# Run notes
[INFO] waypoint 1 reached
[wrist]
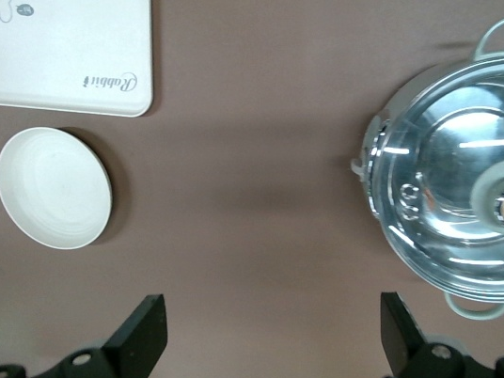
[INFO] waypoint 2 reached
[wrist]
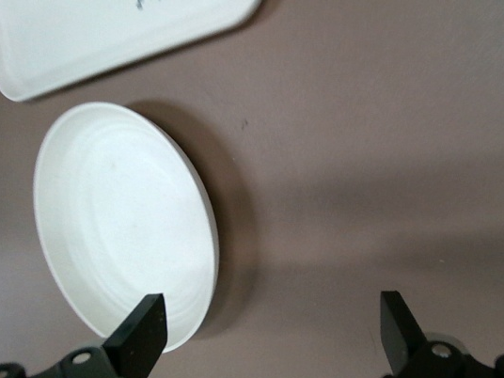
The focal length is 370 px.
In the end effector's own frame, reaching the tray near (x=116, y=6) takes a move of 4.9 inches to the left, 6.6 inches up and 5.2 inches forward.
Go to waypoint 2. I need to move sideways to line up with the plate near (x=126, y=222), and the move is 5.2 inches to the left.
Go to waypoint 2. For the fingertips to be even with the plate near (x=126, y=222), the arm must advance 5.6 inches.
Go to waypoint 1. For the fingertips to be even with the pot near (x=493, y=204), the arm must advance 5.6 inches.
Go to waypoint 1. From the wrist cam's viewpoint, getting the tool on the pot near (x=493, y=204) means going up.
